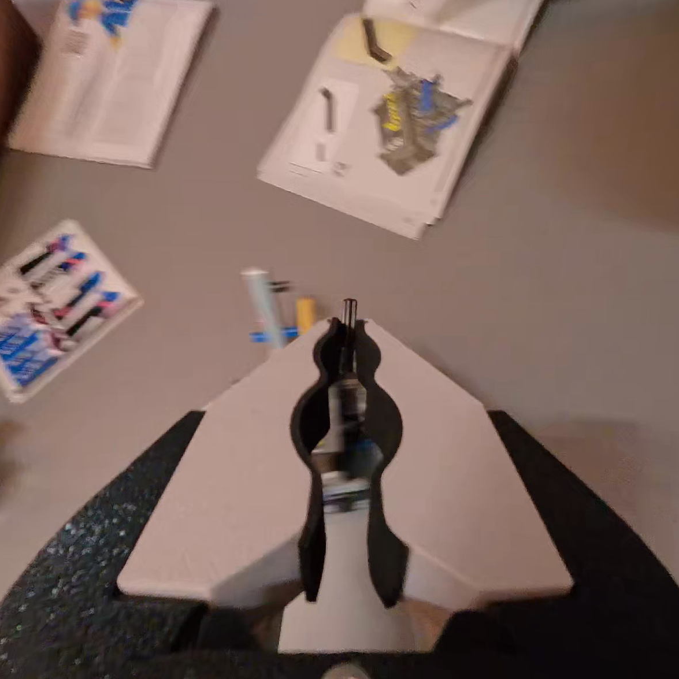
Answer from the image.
(1) How much distance separates the camera from the point at (336,58)? I need it in cm.
Solution: 29.9 centimeters
(2) From the camera, how far is the point at (128,267)? I need it in cm.
Solution: 27.5 centimeters
(3) does the point at (590,44) sit closer to the lens than the point at (308,389) does
Answer yes or no.
Solution: no
(4) Which lies at a shorter distance from the camera: the point at (582,619) or the point at (385,335)?
Solution: the point at (582,619)
(5) distance camera the point at (574,543)
I need it in cm.
Solution: 6.8 centimeters
